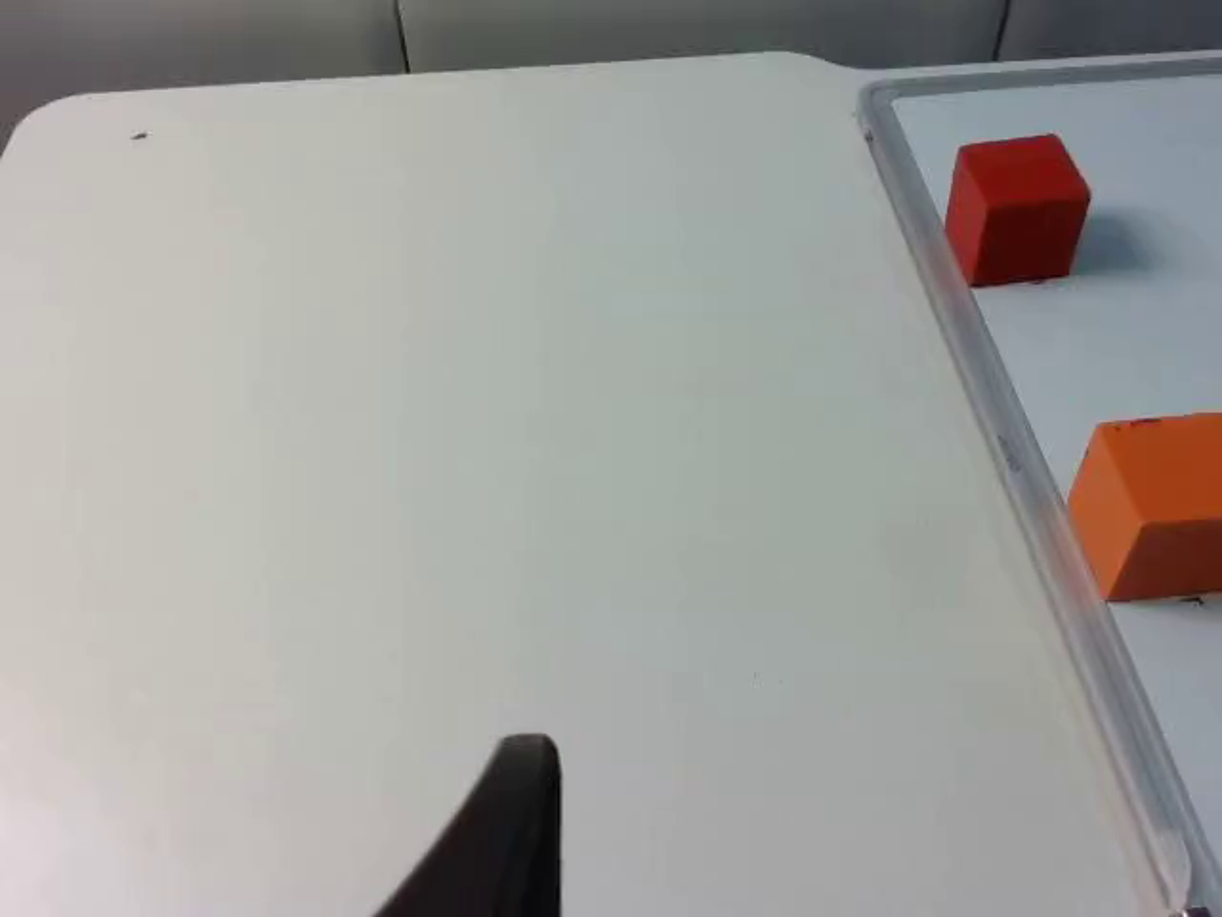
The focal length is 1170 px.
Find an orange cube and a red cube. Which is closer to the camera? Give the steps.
Orange cube: at (1148, 486), depth: about 43.3 cm
Red cube: at (1020, 195), depth: about 54.9 cm
Comparison: 43.3 < 54.9
Closer: orange cube
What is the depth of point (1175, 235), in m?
0.606
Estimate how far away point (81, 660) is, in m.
0.462
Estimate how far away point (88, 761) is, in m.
0.433
